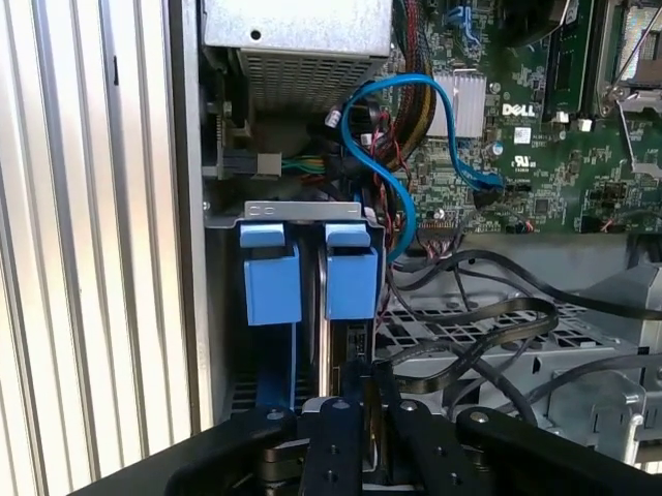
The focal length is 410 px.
[request] What depth would a depth sensor at the camera report for the perforated metal cage at x=455, y=335? Reply in plain English.
[reply] The z-distance from the camera to the perforated metal cage at x=455, y=335 is 269 mm.
[request] The green motherboard at x=559, y=124 — depth? Reply in plain English.
[reply] Along the camera's viewing axis, the green motherboard at x=559, y=124 is 306 mm out.
[request] Could you estimate how far the flat silver-grey disk at x=324, y=346 is from the camera? Reply in plain English.
[reply] The depth at the flat silver-grey disk at x=324, y=346 is 172 mm.
[request] Roughly how far is the perforated metal cage at x=455, y=335 from the flat silver-grey disk at x=324, y=346 in the actual scene? Reply in plain English.
[reply] The perforated metal cage at x=455, y=335 and the flat silver-grey disk at x=324, y=346 sit about 130 mm from each other.
[request] Tell me how far into the scene the spot at pixel x=431, y=316 sits, measured from the camera. Reply in plain English.
[reply] The distance between the lens and the spot at pixel x=431, y=316 is 296 mm.
[request] Depth of the spot at pixel x=317, y=421 from the viewer? Reply in plain English.
[reply] The spot at pixel x=317, y=421 lies at roughly 101 mm from the camera.
[request] I need to know which of the spot at pixel x=319, y=312 and the spot at pixel x=545, y=399 is farther from the camera. Reply in plain English.
[reply] Between the spot at pixel x=319, y=312 and the spot at pixel x=545, y=399, the more distant from the lens is the spot at pixel x=545, y=399.
